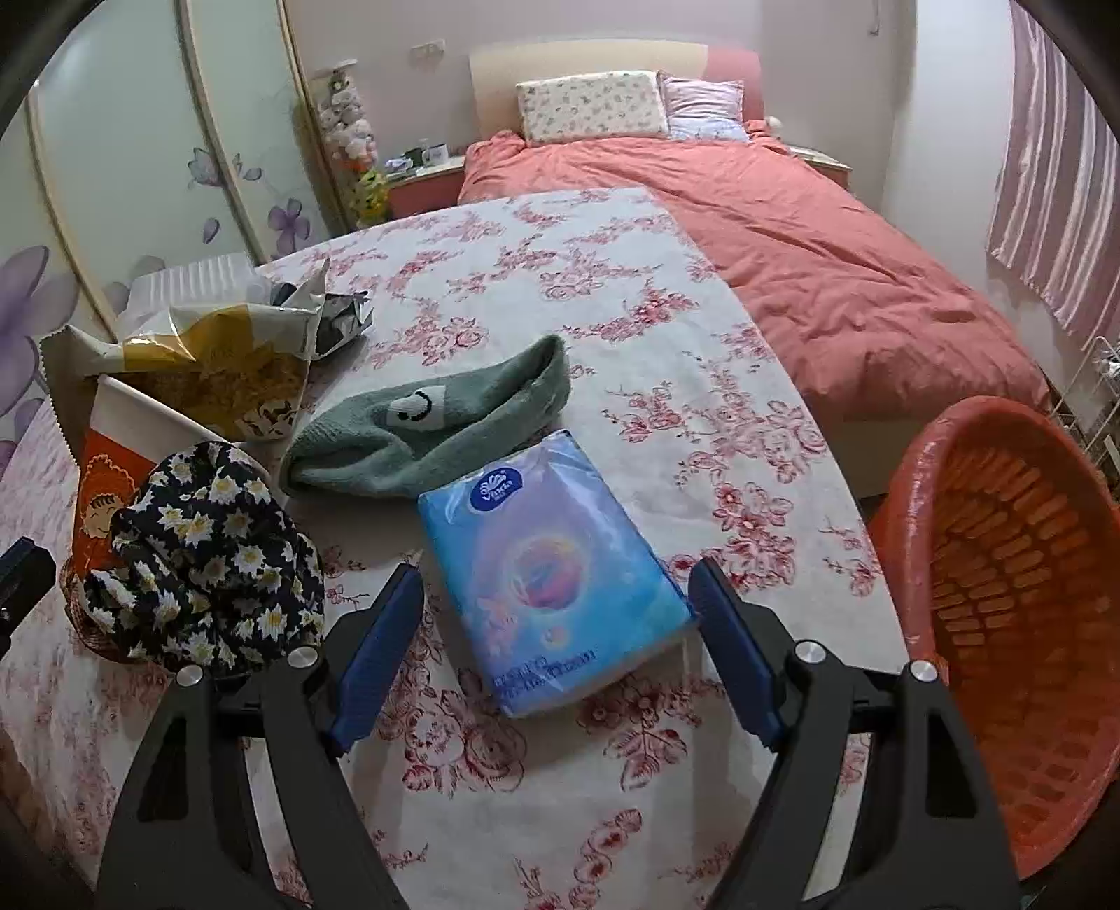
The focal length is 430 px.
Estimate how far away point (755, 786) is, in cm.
8.2
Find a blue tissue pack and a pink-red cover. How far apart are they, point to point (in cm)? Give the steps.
Blue tissue pack: pixel (561, 595), depth ≈ 10.4 cm
Pink-red cover: pixel (873, 330), depth ≈ 57.3 cm
Offset in the image plane ≈ 59.0 cm
Depth offset = 57.3 - 10.4 = 46.9 cm
Straight-line distance = sqrt(offset in the image plane^2 + depth offset^2) = sqrt(59.0^2 + 46.9^2) = 75.4 cm
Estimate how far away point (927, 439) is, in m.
0.156
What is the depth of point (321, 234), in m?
1.770
